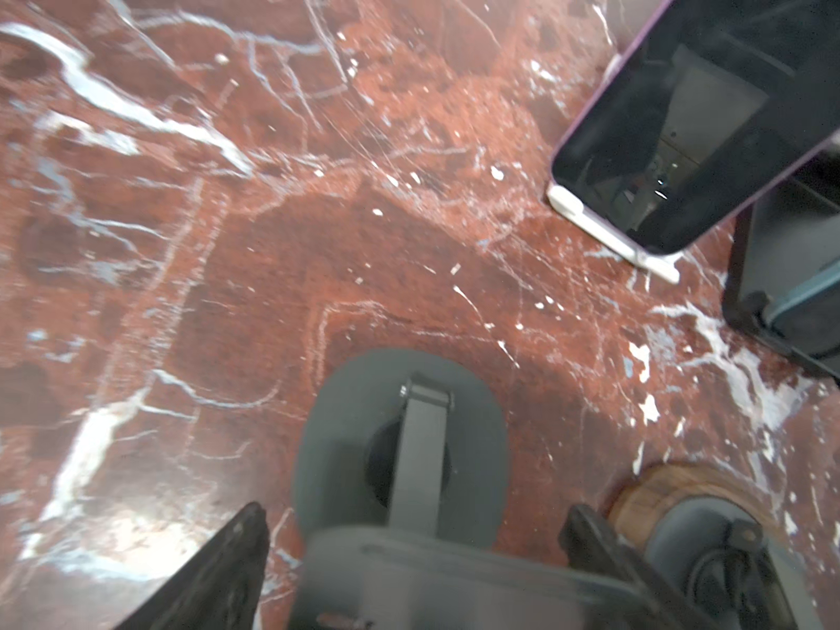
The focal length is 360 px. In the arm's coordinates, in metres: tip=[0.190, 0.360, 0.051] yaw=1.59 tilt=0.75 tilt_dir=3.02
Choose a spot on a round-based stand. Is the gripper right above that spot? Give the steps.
Round-based stand: pixel (346, 436)
Where the gripper would land: (392, 490)
Offset right in the picture ~ -0.018 m
Offset up in the picture ~ 0.019 m
Picture right, in the arm's axes = (cos(yaw), sin(yaw)) = (cos(1.59), sin(1.59)) = (-0.019, 1.000)
Picture up, in the arm's axes = (-sin(yaw), cos(yaw)) = (-1.000, -0.019)
Move = offset right * picture right + offset up * picture up = -0.018 * (-0.019, 1.000) + 0.019 * (-1.000, -0.019) = (-0.019, -0.018) m
New position = tip + move = (0.190, 0.360) + (-0.019, -0.018) = (0.171, 0.342) m
Distance to move = sqrt((-0.019)**2 + (-0.018)**2) = 0.026 m
Lined up (within 0.02 m)? 0.026 >= 0.02, so no
